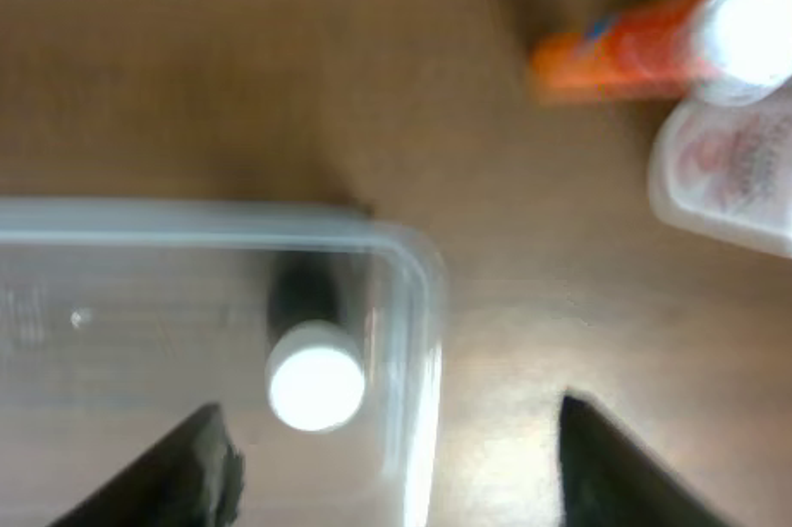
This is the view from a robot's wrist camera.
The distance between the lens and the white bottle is 21.3 centimetres.
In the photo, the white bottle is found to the right of the gripper.
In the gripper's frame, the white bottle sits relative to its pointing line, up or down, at 0.3 centimetres up.
